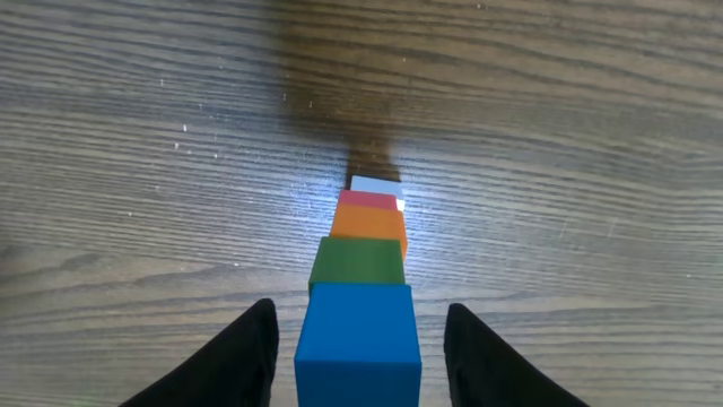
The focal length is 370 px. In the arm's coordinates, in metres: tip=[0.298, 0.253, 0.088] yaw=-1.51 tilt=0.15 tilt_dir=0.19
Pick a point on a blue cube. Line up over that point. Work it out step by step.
Blue cube: pixel (357, 361)
Spot straight below the gripper: (361, 320)
Error right in the image: about 0.000 m
Error up in the image: about 0.010 m (measured parallel to the ground, though from here the point appears below the landing spot)
Image right, in the arm's axes = (cos(yaw), sin(yaw)) = (cos(-1.51), sin(-1.51)) = (0.061, -0.998)
Image up, in the arm's axes = (-sin(yaw), cos(yaw)) = (0.998, 0.061)
Move = error right * image right + error up * image up = 0.000 * (0.061, -0.998) + 0.010 * (0.998, 0.061) = (0.010, 0.001) m
Target = tip + move = (0.298, 0.253) + (0.010, 0.001) = (0.308, 0.254) m
Length of the move = sqrt(0.010^2 + 0.001^2) = 0.010 m
Already lined up (within 0.02 m)? 0.010 < 0.02, so yes
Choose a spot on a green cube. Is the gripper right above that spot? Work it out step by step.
Green cube: pixel (355, 260)
Spot straight below the gripper: (361, 320)
Error right in the image: about -0.002 m
Error up in the image: about 0.012 m
Image right, in the arm's axes = (cos(yaw), sin(yaw)) = (cos(-1.51), sin(-1.51)) = (0.061, -0.998)
Image up, in the arm's axes = (-sin(yaw), cos(yaw)) = (0.998, 0.061)
Move = error right * image right + error up * image up = -0.002 * (0.061, -0.998) + 0.012 * (0.998, 0.061) = (0.012, 0.003) m
Target = tip + move = (0.298, 0.253) + (0.012, 0.003) = (0.310, 0.256) m
Length of the move = sqrt(0.012^2 + 0.003^2) = 0.012 m
Lined up (within 0.02 m)? 0.012 < 0.02, so yes
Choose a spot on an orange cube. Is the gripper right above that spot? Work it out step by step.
Orange cube: pixel (369, 222)
Spot straight below the gripper: (361, 320)
Error right in the image: about 0.002 m
Error up in the image: about 0.013 m
Image right, in the arm's axes = (cos(yaw), sin(yaw)) = (cos(-1.51), sin(-1.51)) = (0.061, -0.998)
Image up, in the arm's axes = (-sin(yaw), cos(yaw)) = (0.998, 0.061)
Move = error right * image right + error up * image up = 0.002 * (0.061, -0.998) + 0.013 * (0.998, 0.061) = (0.013, -0.001) m
Target = tip + move = (0.298, 0.253) + (0.013, -0.001) = (0.311, 0.252) m
Length of the move = sqrt(0.013^2 + (-0.001)^2) = 0.013 m
Lined up (within 0.02 m)? 0.013 < 0.02, so yes
